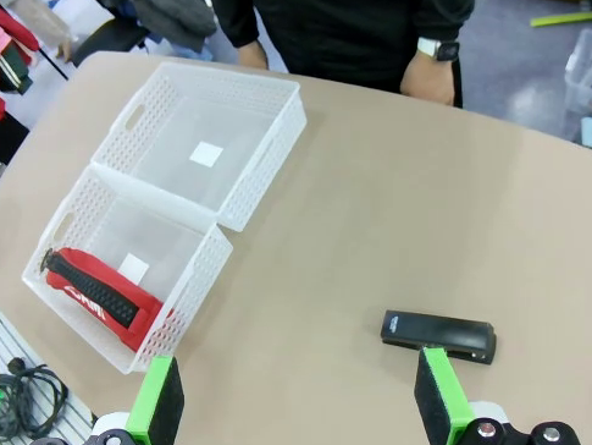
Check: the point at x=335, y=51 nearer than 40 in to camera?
yes

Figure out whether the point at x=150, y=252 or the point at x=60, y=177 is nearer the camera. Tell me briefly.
I'd say the point at x=150, y=252.

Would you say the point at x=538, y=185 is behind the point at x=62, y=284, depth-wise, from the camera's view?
no

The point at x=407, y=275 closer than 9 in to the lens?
no

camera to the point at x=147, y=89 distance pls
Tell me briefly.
Roughly 27.4 in.

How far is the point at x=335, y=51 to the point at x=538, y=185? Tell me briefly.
That's roughly 15.4 in.

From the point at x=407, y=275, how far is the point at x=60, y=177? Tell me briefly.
It comes to 26.8 in.

